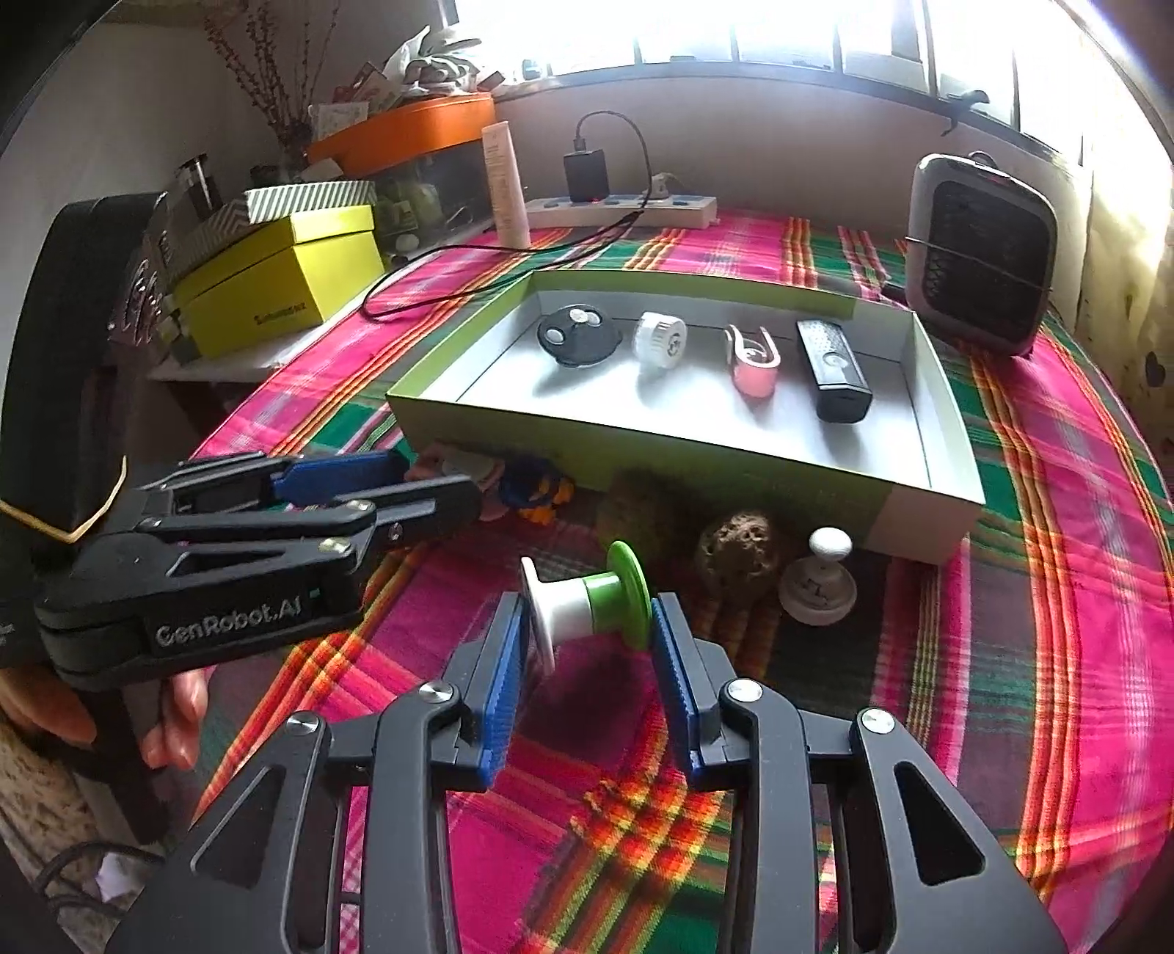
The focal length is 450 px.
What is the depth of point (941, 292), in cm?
21.6
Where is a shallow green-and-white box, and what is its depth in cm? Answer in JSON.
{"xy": [772, 461], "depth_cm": 13.0}
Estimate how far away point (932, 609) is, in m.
0.12
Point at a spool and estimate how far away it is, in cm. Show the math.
Pixel: (609, 601)
Endpoints: (531, 616), (648, 593)
Size in the image = sqrt((648 - 531)^2 + (616 - 593)^2) = 119 px
Physical size: about 3.0 cm
Distance from the camera = focal length * physical size / size in the image = 450 * 3.0 / 119 = 11.3 cm
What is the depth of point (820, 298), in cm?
20.9
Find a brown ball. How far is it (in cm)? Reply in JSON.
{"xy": [739, 548], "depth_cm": 12.2}
